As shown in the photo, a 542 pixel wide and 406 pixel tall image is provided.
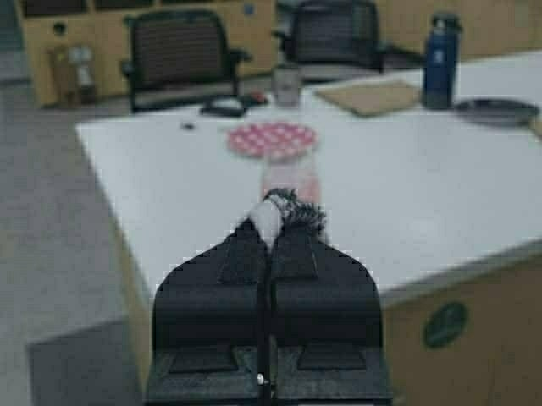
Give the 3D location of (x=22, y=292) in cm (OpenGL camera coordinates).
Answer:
(-102.8, -39.4, -209.7)

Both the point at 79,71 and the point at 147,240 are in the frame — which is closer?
the point at 147,240

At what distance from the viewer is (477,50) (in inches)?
155.79

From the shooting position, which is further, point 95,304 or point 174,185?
point 95,304

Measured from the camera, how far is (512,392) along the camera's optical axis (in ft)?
3.65

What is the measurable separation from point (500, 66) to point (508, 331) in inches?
41.80

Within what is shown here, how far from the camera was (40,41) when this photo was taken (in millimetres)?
3775

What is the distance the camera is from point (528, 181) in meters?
1.06

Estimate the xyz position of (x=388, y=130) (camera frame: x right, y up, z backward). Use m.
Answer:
(0.231, 0.141, -1.301)

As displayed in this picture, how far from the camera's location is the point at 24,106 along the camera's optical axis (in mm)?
4107

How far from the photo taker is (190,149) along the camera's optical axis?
1232mm

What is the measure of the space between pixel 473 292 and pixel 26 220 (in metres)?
2.29

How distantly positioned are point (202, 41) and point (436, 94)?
1.25 meters

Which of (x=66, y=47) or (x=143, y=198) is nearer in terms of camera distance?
(x=143, y=198)

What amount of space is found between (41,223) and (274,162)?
2.20 metres

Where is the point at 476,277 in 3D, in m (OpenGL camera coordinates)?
(0.298, -0.141, -0.879)

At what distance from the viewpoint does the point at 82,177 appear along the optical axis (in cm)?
296.8

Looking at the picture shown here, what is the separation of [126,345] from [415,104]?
1.20 metres

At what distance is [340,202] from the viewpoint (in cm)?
99.6

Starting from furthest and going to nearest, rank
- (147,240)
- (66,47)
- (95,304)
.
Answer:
(66,47) → (95,304) → (147,240)

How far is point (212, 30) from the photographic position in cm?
231.1

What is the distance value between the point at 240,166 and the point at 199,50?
1.33 meters

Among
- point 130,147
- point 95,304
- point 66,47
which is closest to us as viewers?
point 130,147
